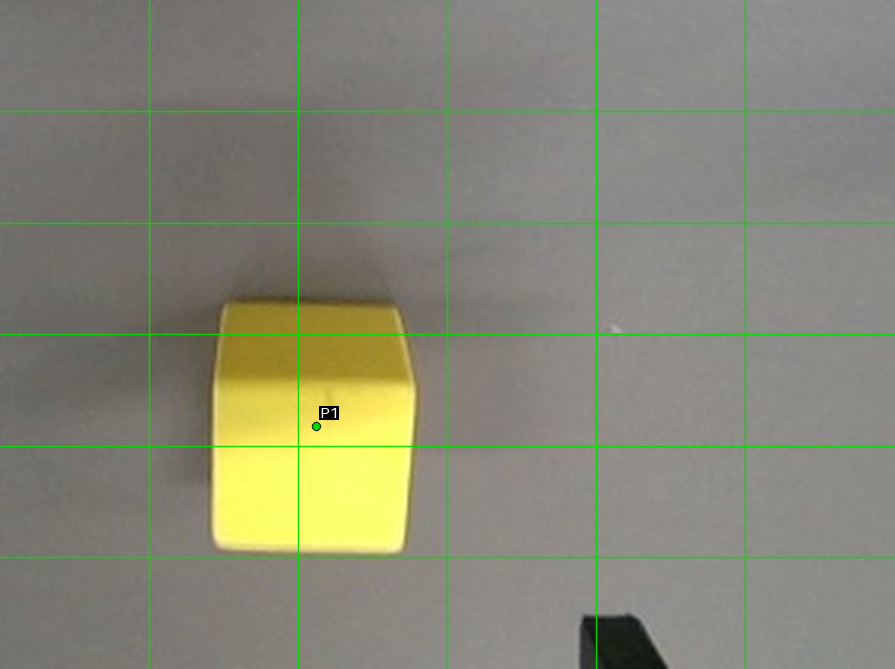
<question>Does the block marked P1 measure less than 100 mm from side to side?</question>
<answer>Yes.</answer>
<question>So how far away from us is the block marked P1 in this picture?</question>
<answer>292 mm.</answer>
